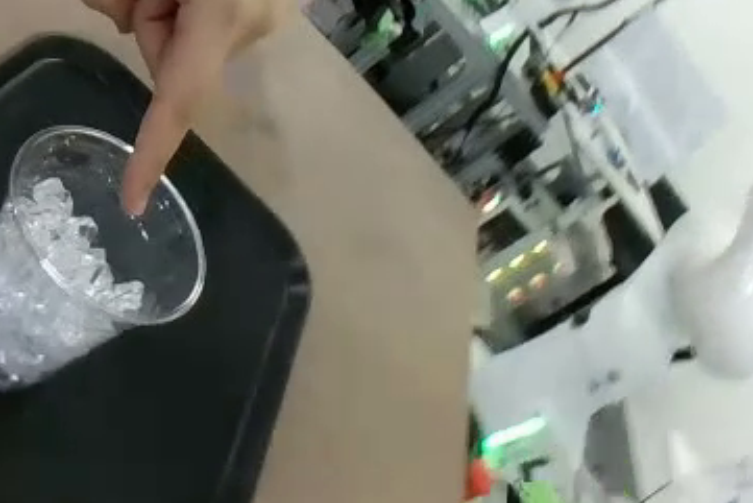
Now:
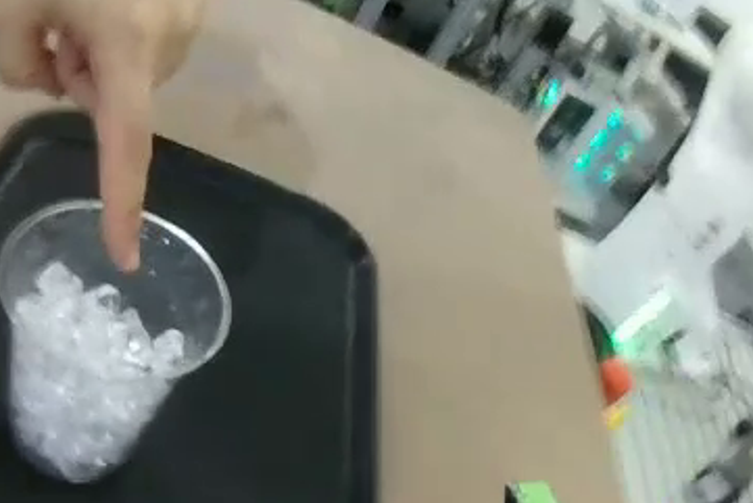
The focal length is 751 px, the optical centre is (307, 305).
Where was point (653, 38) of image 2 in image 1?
[607, 188]
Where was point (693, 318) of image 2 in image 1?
[560, 452]
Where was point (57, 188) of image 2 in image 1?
[59, 112]
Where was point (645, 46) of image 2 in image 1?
[596, 193]
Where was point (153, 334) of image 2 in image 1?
[117, 279]
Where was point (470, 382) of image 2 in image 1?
[357, 432]
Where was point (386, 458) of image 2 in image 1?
[266, 472]
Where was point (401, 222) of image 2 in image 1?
[341, 266]
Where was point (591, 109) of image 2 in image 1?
[523, 231]
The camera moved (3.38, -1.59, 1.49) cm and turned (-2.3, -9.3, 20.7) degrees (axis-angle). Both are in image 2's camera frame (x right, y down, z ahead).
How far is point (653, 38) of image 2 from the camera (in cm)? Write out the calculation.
Match in image 1: (607, 188)
Lens distortion: too large to triangulate
Depth by eye: about 215.6 cm
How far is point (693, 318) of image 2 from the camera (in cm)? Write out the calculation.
Match in image 1: (560, 452)
Lens distortion: too large to triangulate
Depth by eye: about 80.1 cm
